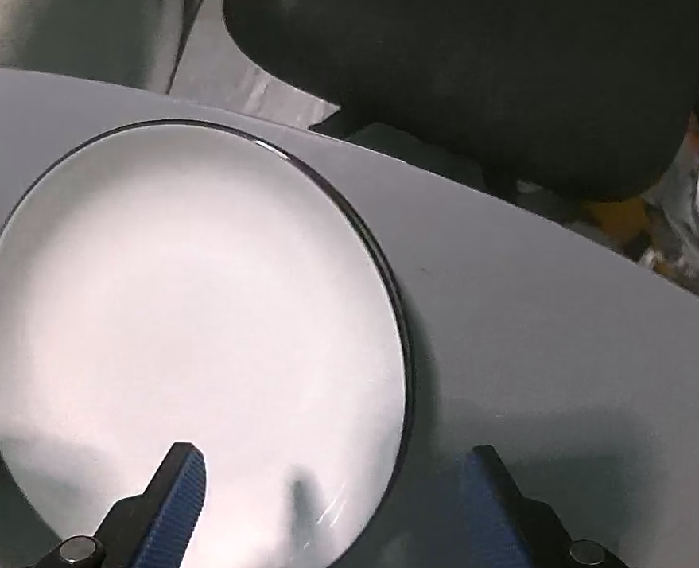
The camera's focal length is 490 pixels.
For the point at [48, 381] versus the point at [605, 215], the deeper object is the point at [605, 215].
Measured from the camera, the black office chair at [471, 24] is 37cm away.
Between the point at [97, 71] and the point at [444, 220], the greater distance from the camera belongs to the point at [97, 71].
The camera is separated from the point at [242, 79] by 87cm.
